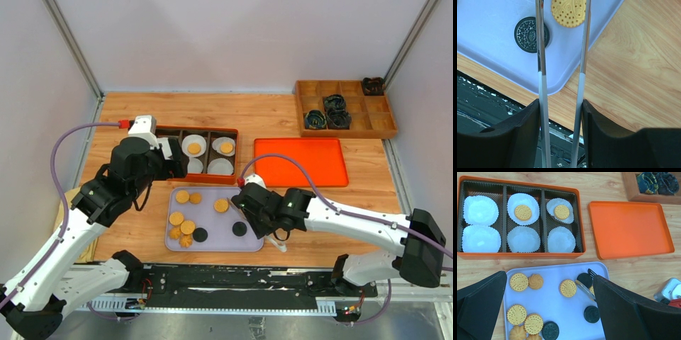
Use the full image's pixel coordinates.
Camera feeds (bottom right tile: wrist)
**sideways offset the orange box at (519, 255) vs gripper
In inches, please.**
left 3.0

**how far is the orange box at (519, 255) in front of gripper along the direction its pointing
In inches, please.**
6.2

